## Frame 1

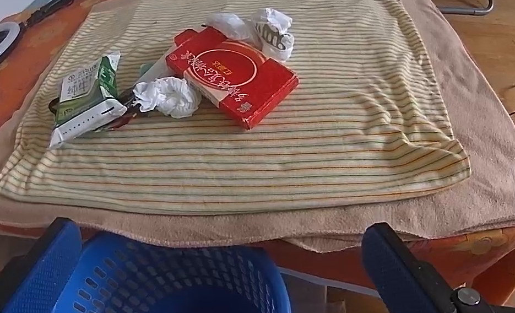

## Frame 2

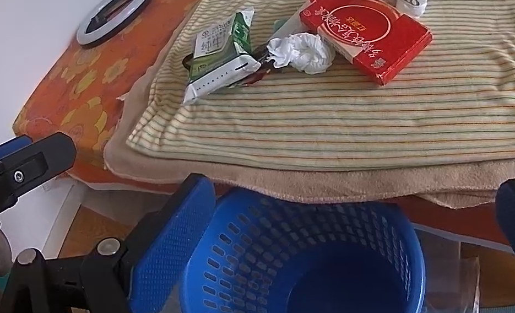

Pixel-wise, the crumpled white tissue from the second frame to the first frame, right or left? left
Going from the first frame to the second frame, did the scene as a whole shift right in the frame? yes
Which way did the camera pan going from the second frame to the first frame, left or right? right
